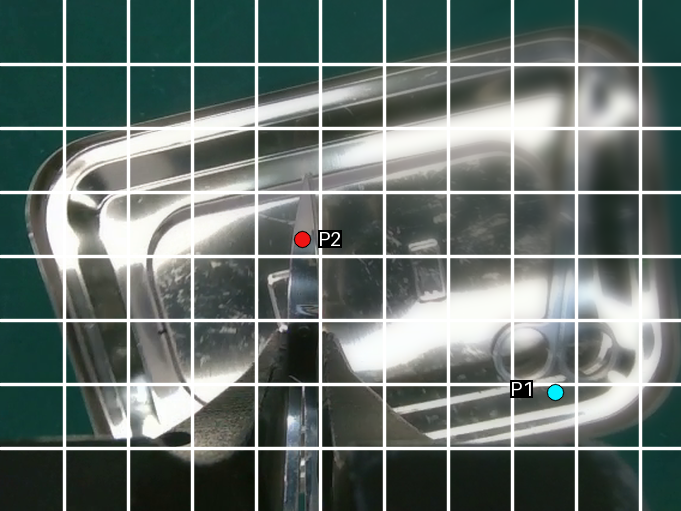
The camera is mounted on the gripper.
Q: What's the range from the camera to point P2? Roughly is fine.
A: 141 mm.
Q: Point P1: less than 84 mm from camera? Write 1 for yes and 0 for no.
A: 0
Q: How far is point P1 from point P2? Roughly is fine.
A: 134 mm.
